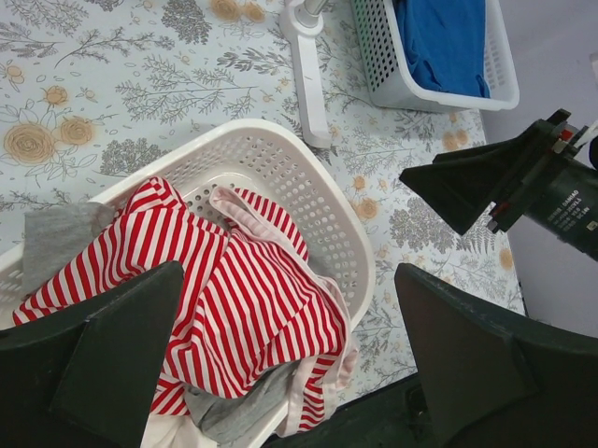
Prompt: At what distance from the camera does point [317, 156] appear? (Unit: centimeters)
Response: 49.7

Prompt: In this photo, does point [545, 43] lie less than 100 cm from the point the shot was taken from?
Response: Yes.

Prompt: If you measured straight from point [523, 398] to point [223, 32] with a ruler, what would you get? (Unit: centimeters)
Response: 49.8

